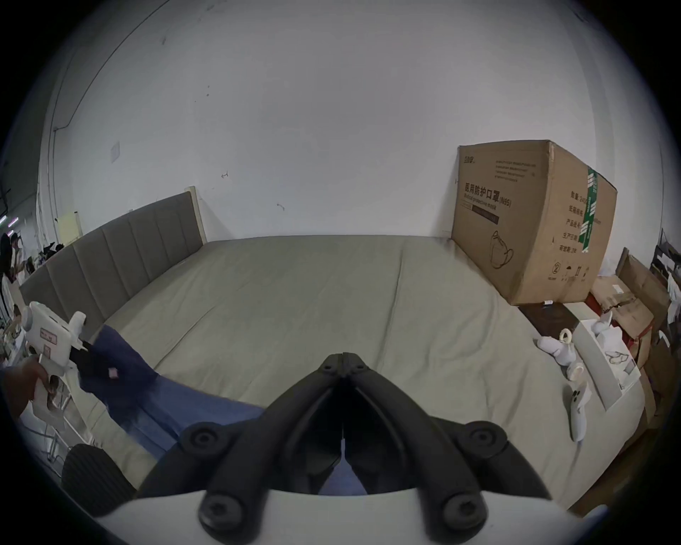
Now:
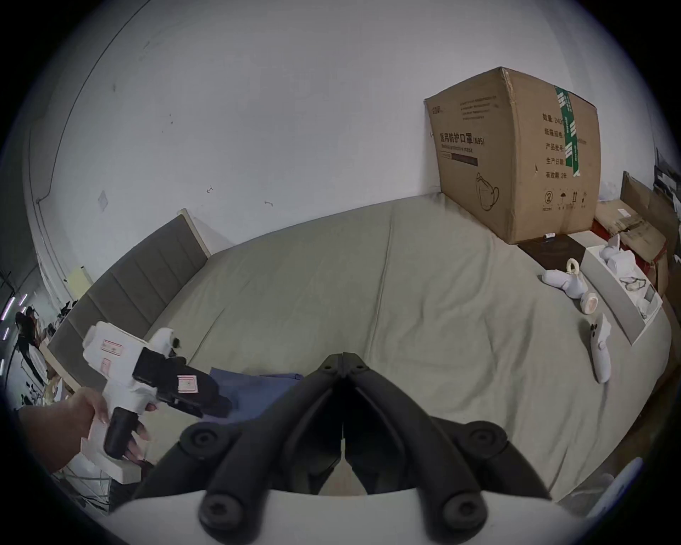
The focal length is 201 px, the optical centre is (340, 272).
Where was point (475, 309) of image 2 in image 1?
[476, 363]
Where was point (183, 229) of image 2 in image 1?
[186, 207]
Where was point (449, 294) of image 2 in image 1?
[454, 345]
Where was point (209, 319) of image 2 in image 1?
[195, 312]
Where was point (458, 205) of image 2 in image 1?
[467, 256]
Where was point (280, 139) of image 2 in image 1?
[311, 146]
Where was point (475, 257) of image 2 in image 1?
[480, 312]
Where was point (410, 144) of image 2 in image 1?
[434, 186]
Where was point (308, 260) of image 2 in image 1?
[314, 277]
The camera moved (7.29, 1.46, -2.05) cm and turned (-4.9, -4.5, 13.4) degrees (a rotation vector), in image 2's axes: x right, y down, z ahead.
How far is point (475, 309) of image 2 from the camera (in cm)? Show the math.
Same point in image 1: (476, 363)
Lens distortion: too large to triangulate
Depth by eye ≈ 33.6 cm
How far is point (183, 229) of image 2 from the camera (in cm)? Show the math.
Same point in image 1: (186, 207)
Lens distortion: too large to triangulate
Depth by eye ≈ 100.8 cm
